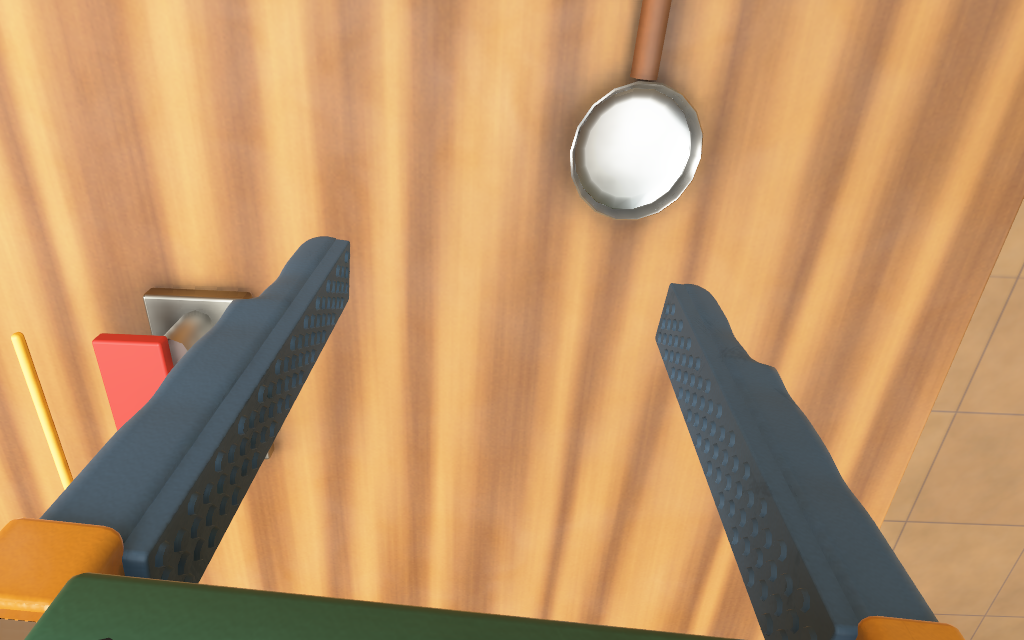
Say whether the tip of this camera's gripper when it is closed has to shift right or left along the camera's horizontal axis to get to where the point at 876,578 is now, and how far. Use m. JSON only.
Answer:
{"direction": "right", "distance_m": 0.048}

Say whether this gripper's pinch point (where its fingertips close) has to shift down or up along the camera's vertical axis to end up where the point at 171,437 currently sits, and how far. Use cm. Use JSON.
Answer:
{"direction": "down", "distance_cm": 2.4}

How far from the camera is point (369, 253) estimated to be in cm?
31.5

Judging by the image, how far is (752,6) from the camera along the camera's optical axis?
26.5 centimetres

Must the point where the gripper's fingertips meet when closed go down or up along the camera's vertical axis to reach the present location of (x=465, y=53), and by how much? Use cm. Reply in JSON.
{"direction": "up", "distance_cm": 10.4}

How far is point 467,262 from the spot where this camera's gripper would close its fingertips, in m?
0.152

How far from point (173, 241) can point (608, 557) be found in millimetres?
308

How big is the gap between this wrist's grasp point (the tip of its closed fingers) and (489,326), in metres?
0.167

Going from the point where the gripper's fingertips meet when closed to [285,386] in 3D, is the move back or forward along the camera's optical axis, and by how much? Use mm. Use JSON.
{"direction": "back", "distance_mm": 48}

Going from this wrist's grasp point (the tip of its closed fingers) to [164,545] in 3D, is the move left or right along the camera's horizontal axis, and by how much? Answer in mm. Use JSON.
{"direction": "left", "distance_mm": 40}

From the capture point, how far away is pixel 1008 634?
164.4cm

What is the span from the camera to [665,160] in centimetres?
29.0

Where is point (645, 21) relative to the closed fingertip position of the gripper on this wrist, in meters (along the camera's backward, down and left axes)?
(-0.090, -0.111, -0.054)

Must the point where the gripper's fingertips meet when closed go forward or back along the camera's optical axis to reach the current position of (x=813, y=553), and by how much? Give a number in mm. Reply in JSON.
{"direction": "back", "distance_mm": 80}

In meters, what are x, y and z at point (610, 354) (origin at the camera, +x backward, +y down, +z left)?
(-0.342, 0.018, -0.052)

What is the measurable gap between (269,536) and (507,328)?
8.17 inches

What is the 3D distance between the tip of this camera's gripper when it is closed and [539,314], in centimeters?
16.4

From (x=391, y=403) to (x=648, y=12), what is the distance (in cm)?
22.8

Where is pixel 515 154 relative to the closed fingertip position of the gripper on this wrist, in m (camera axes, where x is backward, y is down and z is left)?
(-0.125, -0.067, -0.003)

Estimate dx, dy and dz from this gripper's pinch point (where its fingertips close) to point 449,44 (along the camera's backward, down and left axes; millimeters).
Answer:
(-103, -107, 25)
